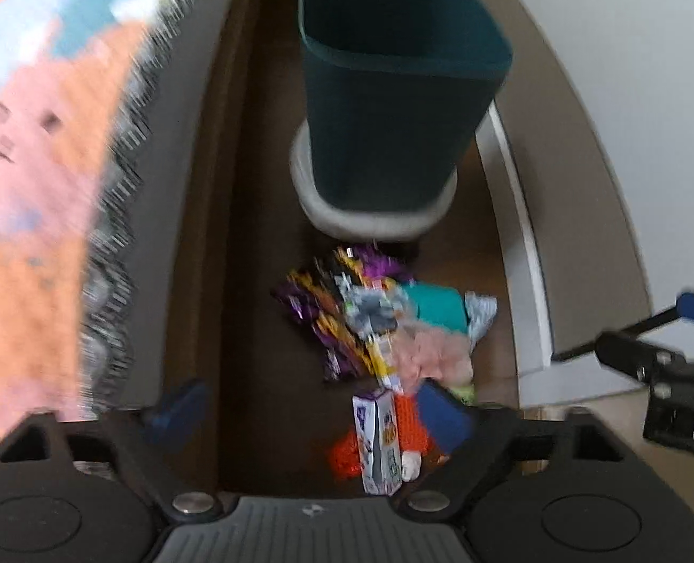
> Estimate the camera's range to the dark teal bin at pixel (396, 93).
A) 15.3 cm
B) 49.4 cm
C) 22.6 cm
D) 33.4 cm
D
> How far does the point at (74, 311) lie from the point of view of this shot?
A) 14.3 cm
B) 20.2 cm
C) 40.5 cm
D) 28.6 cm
B
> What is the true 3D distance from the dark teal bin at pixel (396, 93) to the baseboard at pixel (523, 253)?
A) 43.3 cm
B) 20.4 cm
A
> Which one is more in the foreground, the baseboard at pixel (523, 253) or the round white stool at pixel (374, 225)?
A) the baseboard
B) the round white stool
B
